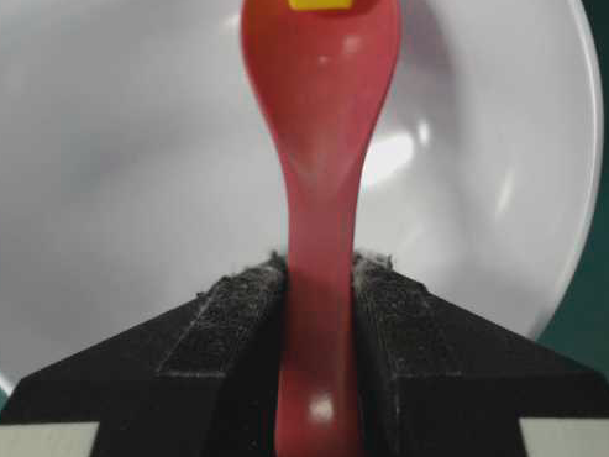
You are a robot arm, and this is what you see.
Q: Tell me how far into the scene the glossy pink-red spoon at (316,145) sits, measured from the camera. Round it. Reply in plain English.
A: Roughly 17 centimetres.
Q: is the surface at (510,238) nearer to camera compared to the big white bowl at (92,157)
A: yes
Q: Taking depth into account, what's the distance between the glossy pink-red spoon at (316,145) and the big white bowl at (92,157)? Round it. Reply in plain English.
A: roughly 8 centimetres
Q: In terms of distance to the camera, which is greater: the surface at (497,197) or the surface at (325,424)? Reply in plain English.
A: Probably the surface at (497,197).
